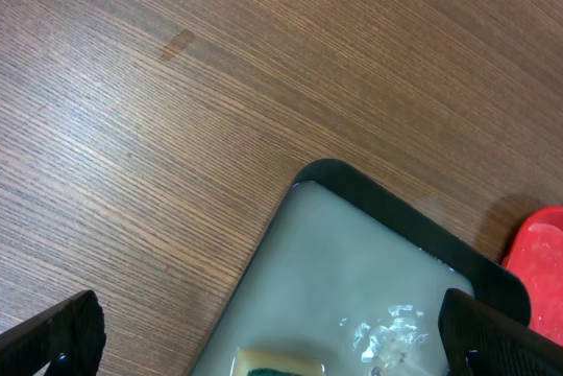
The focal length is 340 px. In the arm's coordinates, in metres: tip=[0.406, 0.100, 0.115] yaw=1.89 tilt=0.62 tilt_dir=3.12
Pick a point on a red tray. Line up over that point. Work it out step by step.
Red tray: pixel (555, 259)
Where the gripper would land: (222, 264)
Offset right in the picture: about 0.279 m
Offset up in the picture: about 0.000 m
Picture right, in the arm's axes = (cos(yaw), sin(yaw)) = (cos(1.89), sin(1.89)) = (-0.314, 0.949)
Picture up, in the arm's axes = (-sin(yaw), cos(yaw)) = (-0.949, -0.314)
Move = offset right * picture right + offset up * picture up = 0.279 * (-0.314, 0.949) + 0.000 * (-0.949, -0.314) = (-0.088, 0.265) m
Target = tip + move = (0.406, 0.100) + (-0.088, 0.265) = (0.318, 0.365) m
Distance to move = sqrt((-0.088)^2 + 0.265^2) = 0.279 m
Lined up before the move (within 0.02 m)? 0.279 >= 0.02, so no
